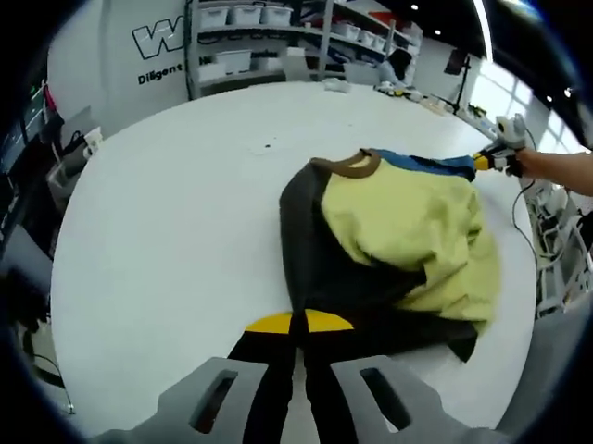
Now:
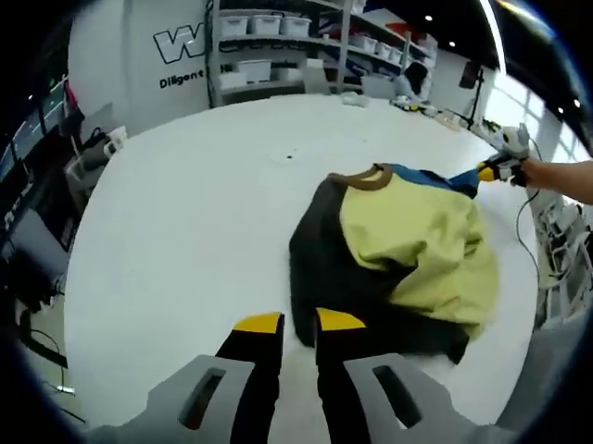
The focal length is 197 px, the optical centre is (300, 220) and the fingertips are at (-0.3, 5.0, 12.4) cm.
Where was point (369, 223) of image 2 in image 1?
[358, 213]
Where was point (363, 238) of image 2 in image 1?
[355, 230]
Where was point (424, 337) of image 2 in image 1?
[432, 336]
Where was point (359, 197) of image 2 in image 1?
[345, 184]
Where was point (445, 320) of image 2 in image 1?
[453, 319]
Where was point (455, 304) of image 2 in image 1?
[463, 303]
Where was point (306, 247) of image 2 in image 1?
[291, 242]
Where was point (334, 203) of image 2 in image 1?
[318, 192]
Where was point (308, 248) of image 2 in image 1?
[293, 243]
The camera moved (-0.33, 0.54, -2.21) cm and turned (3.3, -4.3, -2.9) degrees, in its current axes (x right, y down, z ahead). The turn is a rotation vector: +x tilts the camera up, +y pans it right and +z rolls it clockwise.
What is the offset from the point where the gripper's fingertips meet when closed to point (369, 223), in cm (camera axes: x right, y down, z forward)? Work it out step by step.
In image 1: (358, 213)
Lens distortion: small
Without the rotation = (358, 213) rotated by (-3.3, 4.3, 2.9) degrees = (374, 228)
Parallax in x = 374 - 369 = 5 px, too small to triangulate
Depth by eye ~ 24.1 cm
Right of the camera ~ 8.9 cm
Down from the camera ~ 0.3 cm
Offset = (right, down, depth) - fingertips = (8.9, 0.3, 24.1) - (-0.3, 5.0, 12.4) = (9.2, -4.7, 11.7) cm
Between the fingers? no
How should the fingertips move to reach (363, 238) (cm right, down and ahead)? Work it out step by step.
In image 1: (355, 230)
Lens distortion: small
Without the rotation = (355, 230) rotated by (-3.3, 4.3, 2.9) degrees = (371, 245)
Parallax in x = 371 - 363 = 8 px, too small to triangulate
Depth by eye ~ 21.7 cm
Right of the camera ~ 7.3 cm
Down from the camera ~ 2.0 cm
Offset = (right, down, depth) - fingertips = (7.3, 2.0, 21.7) - (-0.3, 5.0, 12.4) = (7.6, -3.0, 9.3) cm
Between the fingers? no
